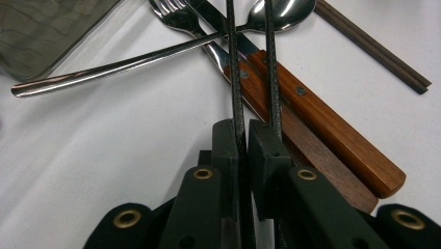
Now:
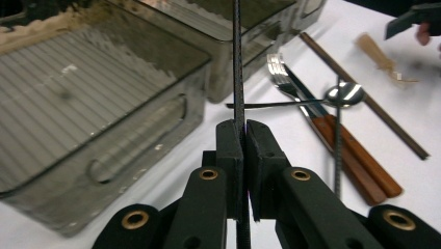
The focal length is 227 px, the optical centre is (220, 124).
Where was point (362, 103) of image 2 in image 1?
[313, 15]
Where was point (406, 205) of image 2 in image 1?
[408, 194]
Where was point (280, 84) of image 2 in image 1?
[168, 13]
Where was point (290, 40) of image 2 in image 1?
out of view
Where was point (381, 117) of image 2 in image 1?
[346, 34]
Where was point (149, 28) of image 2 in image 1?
out of view
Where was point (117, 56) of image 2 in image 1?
out of view
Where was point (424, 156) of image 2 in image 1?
[423, 86]
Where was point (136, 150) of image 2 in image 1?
out of view
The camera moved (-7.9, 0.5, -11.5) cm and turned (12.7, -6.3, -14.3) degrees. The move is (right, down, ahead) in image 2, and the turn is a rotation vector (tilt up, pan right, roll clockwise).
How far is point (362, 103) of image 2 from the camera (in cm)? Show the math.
Same point in image 1: (313, 15)
Lens distortion: small
Corrected for the turn = (313, 15) rotated by (-12.7, 6.3, 14.3) degrees = (354, 95)
Parallax in x = 354 - 362 = -8 px, too small to triangulate
Estimated depth ≈ 28.5 cm
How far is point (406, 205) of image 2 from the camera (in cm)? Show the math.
Same point in image 1: (408, 194)
Lens distortion: small
Corrected for the turn = (408, 194) rotated by (-12.7, 6.3, 14.3) degrees = (448, 328)
Parallax in y = 328 - 205 = 123 px
Pixels from centre = 328 - 124 = 204 px
Depth = (focal length × move down - pixels from centre × move ahead) / parallax = (227 × 0.5 - 204 × (-11.5)) / 123 = (113.5 - (-2346)) / 123 = 2459.5 / 123 = 20.0 cm
